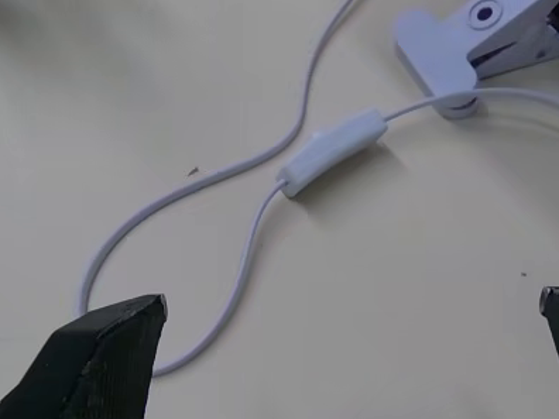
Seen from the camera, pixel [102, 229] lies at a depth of 26.5 centimeters.
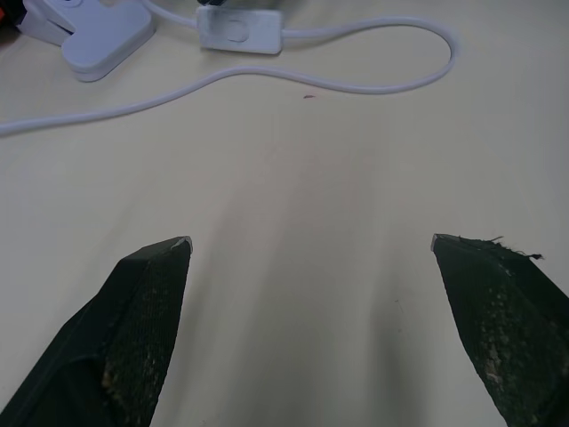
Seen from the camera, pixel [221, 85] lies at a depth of 22.6 centimeters.
